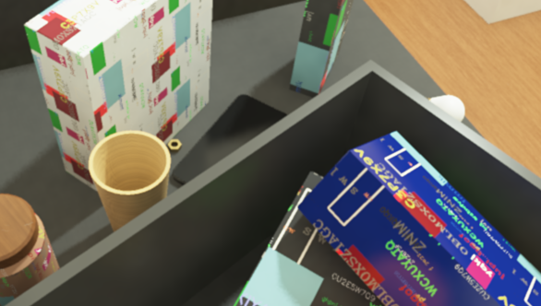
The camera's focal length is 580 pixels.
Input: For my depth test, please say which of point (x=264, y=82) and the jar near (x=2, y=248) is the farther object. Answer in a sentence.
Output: Depth comparison of point (x=264, y=82) and the jar near (x=2, y=248): the farther is point (x=264, y=82).
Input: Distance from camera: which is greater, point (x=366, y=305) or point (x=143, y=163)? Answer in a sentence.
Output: Between point (x=366, y=305) and point (x=143, y=163), the greater distance from the camera belongs to point (x=143, y=163).
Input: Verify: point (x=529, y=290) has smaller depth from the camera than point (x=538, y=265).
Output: Yes.
